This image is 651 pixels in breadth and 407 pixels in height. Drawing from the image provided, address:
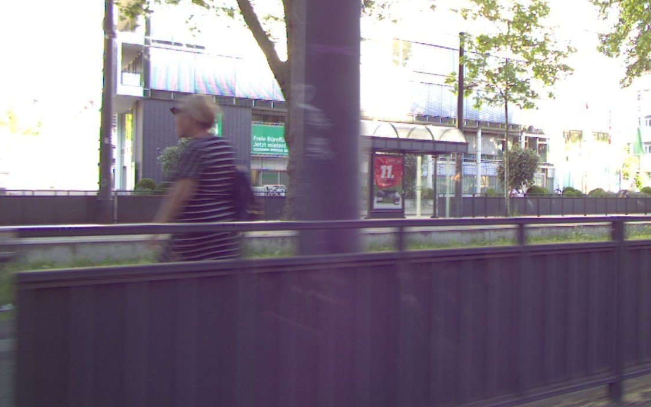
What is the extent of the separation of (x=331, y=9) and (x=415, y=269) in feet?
22.8

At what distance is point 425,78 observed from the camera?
47.1 metres

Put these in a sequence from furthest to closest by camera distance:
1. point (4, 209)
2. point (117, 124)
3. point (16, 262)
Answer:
point (117, 124)
point (4, 209)
point (16, 262)

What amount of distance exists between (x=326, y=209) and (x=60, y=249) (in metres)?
9.57

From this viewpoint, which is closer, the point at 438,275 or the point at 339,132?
the point at 339,132

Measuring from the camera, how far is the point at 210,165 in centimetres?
314

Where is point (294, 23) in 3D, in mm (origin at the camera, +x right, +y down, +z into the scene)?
(-130, -736, 2446)

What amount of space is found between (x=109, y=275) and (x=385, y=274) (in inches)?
156

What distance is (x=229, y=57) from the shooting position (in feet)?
129

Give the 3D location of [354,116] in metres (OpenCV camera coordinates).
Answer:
(0.13, -0.37, 2.54)

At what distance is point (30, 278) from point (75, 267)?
1.02m

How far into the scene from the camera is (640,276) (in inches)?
123

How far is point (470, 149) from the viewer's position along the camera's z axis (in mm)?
52075

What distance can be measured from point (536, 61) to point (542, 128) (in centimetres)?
3892

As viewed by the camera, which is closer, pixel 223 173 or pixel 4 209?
pixel 223 173

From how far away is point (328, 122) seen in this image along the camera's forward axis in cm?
246

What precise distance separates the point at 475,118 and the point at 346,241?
49.9 m

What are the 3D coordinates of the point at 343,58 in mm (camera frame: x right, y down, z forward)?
(78, -600, 2464)

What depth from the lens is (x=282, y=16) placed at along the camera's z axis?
2.49 meters

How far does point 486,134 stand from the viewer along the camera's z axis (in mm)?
52878

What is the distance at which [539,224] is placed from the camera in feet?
53.4

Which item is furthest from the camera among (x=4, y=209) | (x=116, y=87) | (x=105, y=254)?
(x=116, y=87)

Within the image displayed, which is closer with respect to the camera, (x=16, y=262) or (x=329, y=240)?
(x=329, y=240)
